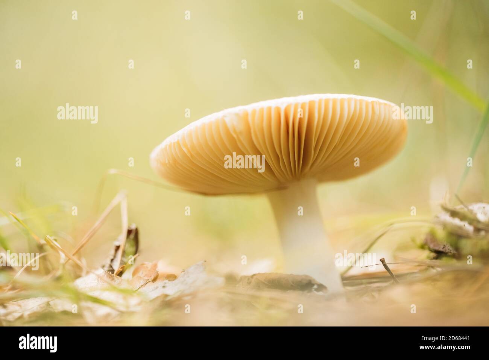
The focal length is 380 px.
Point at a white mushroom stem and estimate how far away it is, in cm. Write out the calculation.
Pixel: (304, 234)
Endpoints: (287, 188), (331, 292)
Apparent span = sqrt((331 - 287)^2 + (292 - 188)^2) = 113 px
True span: about 3.2 cm
Depth = focal length * true span / apparent span = 380 * 3.2 / 113 = 10.8 cm
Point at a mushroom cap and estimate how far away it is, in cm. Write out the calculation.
Pixel: (281, 143)
Endpoints: (151, 162), (405, 125)
Apparent span = sqrt((405 - 151)^2 + (162 - 125)^2) = 257 px
True span: about 6.4 cm
Depth = focal length * true span / apparent span = 380 * 6.4 / 257 = 9.5 cm
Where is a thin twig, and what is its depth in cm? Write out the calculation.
Pixel: (123, 231)
Endpoints: (117, 270), (125, 197)
Apparent span = sqrt((125 - 117)^2 + (270 - 197)^2) = 73 px
True span: about 2.2 cm
Depth = focal length * true span / apparent span = 380 * 2.2 / 73 = 11.5 cm
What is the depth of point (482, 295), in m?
0.087
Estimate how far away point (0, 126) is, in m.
0.144
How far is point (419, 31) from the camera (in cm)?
16.0
